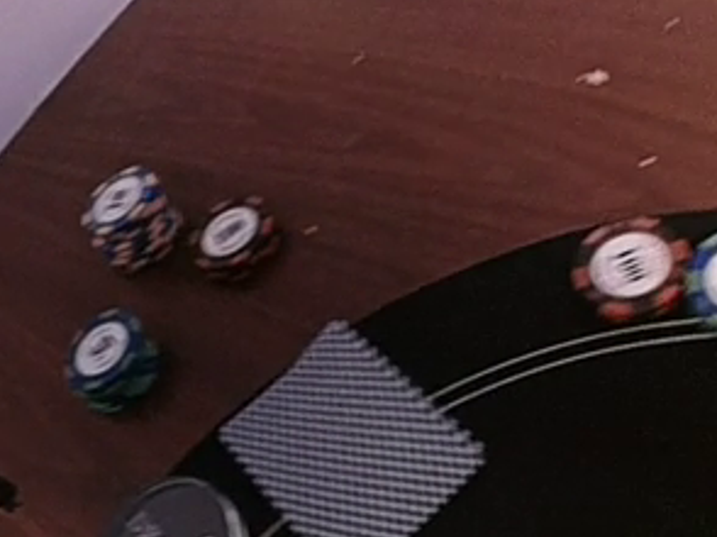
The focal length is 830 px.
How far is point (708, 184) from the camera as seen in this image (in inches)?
11.64

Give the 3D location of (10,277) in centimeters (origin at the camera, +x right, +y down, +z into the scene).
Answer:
(-19.0, 0.3, 42.7)

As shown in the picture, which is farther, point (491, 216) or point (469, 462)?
point (491, 216)

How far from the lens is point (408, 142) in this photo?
0.368 metres

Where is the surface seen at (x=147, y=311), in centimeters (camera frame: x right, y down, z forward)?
(-9.6, 1.9, 36.9)

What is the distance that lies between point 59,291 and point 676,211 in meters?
0.293

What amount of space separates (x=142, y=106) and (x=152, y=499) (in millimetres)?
262

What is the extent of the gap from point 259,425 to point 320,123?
0.163 meters

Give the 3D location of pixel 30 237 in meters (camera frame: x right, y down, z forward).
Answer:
(-0.183, -0.019, 0.440)

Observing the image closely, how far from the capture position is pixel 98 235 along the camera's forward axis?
0.375 m

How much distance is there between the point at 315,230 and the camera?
1.174ft

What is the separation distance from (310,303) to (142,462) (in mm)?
94

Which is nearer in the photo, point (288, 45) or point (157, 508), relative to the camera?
point (157, 508)

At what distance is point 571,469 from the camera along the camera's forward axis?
0.251 m

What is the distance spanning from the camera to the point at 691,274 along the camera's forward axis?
0.862ft

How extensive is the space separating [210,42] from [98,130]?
86mm

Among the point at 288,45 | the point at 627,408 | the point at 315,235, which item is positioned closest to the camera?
the point at 627,408

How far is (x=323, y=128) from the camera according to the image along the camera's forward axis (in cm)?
39.5

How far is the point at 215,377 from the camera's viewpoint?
0.330 m

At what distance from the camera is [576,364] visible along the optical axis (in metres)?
0.271

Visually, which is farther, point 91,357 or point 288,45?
point 288,45

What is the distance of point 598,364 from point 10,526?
25.0 cm

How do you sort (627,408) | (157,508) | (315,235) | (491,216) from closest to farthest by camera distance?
(627,408)
(157,508)
(491,216)
(315,235)
